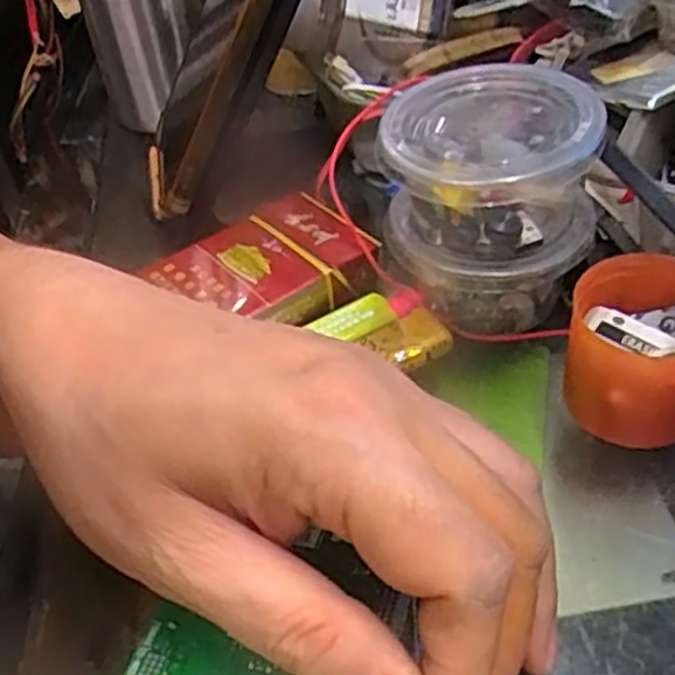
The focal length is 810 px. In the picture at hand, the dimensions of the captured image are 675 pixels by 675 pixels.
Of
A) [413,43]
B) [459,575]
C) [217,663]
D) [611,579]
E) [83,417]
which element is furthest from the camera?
[413,43]

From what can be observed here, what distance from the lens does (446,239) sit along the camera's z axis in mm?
303

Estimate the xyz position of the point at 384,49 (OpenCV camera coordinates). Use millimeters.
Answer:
(22, -130, 378)

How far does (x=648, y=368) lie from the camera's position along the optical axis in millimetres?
249

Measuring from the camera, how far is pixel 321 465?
16.3cm

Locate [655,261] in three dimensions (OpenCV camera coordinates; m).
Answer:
(0.110, -0.026, 0.276)

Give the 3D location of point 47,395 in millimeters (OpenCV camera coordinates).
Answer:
(-67, 14, 190)

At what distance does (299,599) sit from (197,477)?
1.34 inches

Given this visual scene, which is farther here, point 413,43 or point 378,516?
point 413,43

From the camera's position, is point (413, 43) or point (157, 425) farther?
point (413, 43)

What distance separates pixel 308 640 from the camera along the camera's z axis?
16.7cm

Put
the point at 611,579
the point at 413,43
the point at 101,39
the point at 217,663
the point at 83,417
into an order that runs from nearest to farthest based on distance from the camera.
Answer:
1. the point at 83,417
2. the point at 217,663
3. the point at 611,579
4. the point at 413,43
5. the point at 101,39

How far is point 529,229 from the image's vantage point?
11.65 inches

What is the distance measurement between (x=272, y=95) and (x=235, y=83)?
0.155 metres

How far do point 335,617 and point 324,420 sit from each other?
42 mm

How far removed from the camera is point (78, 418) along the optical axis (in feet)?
0.597

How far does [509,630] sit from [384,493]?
0.051 meters

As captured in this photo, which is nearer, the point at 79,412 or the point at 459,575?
the point at 459,575

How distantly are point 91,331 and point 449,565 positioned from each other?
0.100 metres

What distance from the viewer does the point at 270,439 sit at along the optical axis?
0.165m

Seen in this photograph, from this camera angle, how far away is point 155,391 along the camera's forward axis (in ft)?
0.572

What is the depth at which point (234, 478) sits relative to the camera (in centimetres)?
17.0

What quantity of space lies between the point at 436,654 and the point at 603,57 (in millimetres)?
304
